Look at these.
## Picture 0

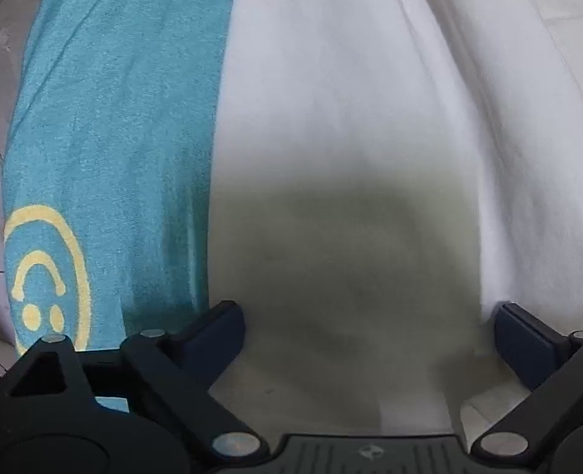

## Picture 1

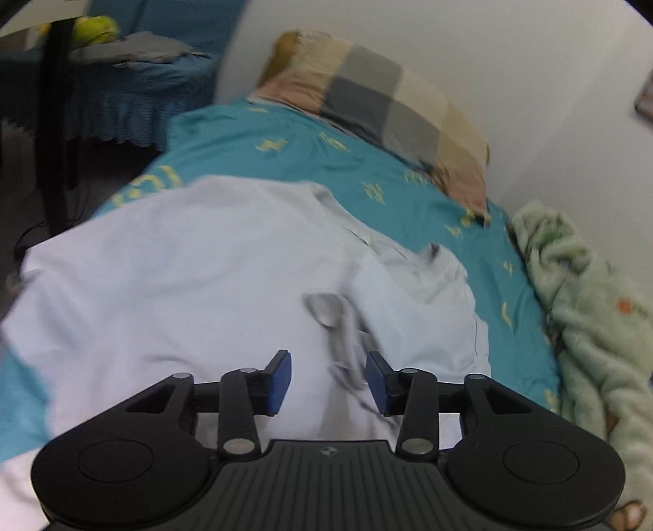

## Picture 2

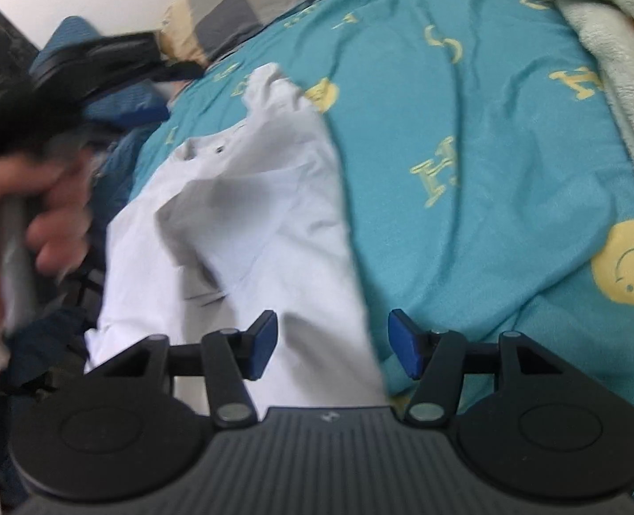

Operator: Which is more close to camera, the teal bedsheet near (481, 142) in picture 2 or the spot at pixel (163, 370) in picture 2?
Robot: the spot at pixel (163, 370) in picture 2
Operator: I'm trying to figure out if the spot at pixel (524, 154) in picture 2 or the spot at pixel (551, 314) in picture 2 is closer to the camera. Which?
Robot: the spot at pixel (551, 314) in picture 2
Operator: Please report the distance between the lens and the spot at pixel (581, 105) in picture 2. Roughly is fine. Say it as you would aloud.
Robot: eighteen centimetres
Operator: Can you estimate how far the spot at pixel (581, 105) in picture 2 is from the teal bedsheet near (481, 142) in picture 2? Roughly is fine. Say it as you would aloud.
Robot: ten centimetres
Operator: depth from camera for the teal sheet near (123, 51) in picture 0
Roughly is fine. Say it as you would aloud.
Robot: seventeen centimetres
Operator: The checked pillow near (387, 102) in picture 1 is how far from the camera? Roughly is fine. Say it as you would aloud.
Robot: sixty-eight centimetres
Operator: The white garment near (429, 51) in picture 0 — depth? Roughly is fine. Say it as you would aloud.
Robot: fourteen centimetres
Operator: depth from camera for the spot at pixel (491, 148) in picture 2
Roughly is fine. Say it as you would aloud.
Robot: twenty-one centimetres
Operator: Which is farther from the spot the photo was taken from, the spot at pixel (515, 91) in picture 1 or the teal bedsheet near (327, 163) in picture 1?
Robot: the spot at pixel (515, 91) in picture 1
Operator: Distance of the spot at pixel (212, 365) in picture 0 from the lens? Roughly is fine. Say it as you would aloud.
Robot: twelve centimetres
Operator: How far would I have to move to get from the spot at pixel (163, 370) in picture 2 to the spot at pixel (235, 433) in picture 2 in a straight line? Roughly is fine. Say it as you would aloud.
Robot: three centimetres
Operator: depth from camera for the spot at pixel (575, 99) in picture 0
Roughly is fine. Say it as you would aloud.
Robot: thirteen centimetres
